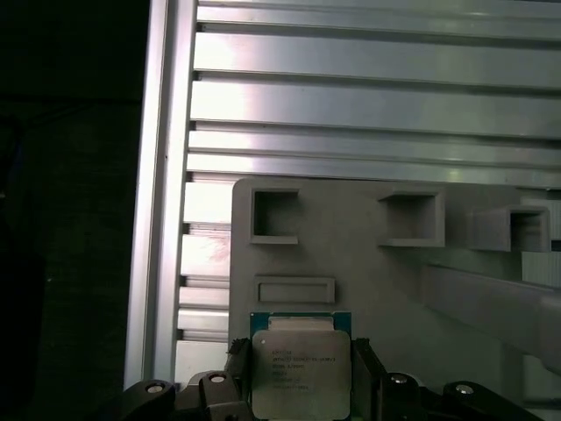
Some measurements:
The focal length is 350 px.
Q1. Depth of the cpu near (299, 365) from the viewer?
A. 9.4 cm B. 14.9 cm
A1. B.

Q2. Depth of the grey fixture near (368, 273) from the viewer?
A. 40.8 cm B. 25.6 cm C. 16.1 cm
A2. B.

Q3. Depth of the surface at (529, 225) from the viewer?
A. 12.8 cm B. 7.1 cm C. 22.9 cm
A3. C.

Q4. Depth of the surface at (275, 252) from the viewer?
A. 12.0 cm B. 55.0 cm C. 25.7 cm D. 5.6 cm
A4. C.

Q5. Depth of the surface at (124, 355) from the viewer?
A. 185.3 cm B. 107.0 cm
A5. B.

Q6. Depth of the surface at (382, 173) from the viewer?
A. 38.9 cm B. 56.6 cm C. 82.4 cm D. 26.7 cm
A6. D.

